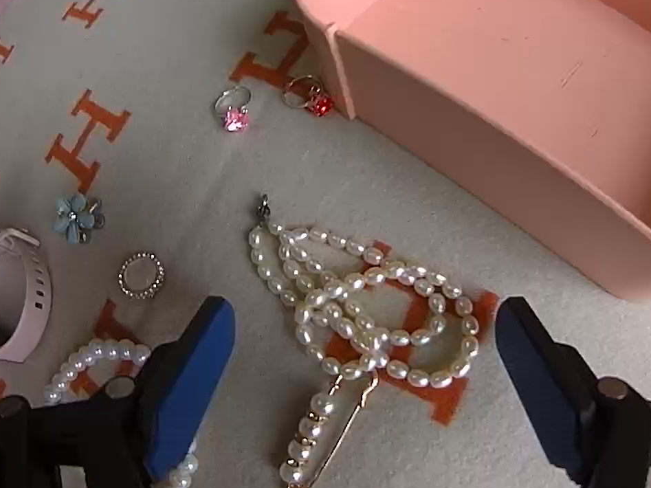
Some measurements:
**Is the jewelry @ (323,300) sitting left or right of the pink tray @ (541,52) in the photo?**
left

**Looking at this image, is the jewelry narrow enough for a gripper whose fingers open to 2 cm?**
no

**To move the pink tray @ (541,52) onto the spot where the white watch strap @ (25,245) is, which way and how far in camera left/right, up/down and forward/back? Give it in cm.**
22.9 cm left, then 8.2 cm down, then 1.1 cm back

**is the jewelry down or up from the pink tray @ (541,52) in the frame**
down

